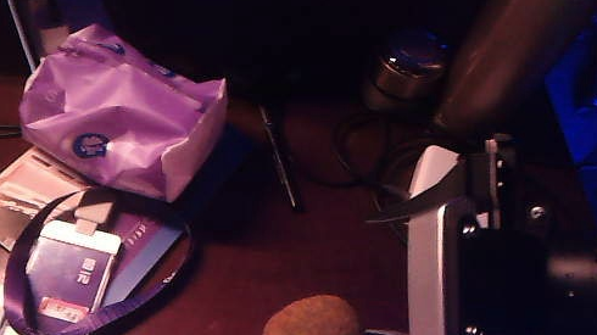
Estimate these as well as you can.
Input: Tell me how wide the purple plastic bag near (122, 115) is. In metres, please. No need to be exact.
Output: Best guess: 0.10 metres.
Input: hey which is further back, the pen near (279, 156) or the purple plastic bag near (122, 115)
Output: The pen is more distant.
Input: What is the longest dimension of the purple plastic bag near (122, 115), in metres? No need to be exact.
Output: I make the purple plastic bag near (122, 115) about 0.15 metres.
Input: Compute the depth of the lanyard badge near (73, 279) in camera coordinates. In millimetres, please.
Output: 415 millimetres.
